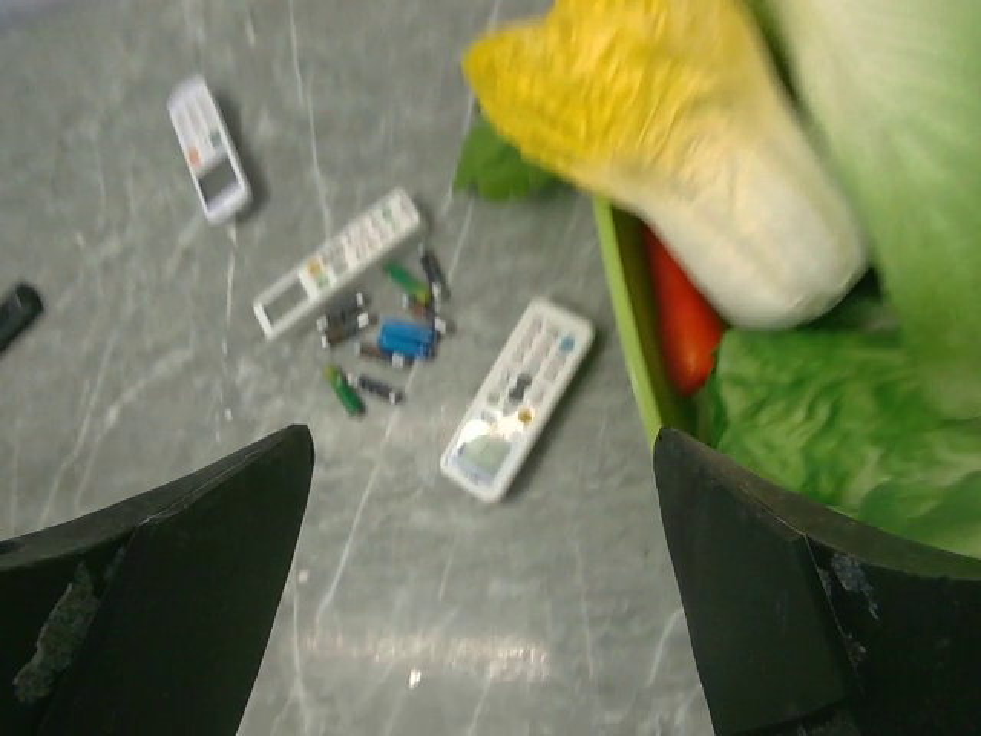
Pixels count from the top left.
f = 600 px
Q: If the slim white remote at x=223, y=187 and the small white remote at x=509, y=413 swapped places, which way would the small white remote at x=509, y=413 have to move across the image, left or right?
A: left
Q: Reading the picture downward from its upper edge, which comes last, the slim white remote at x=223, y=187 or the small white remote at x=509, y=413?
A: the small white remote
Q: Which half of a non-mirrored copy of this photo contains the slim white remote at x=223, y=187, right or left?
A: left
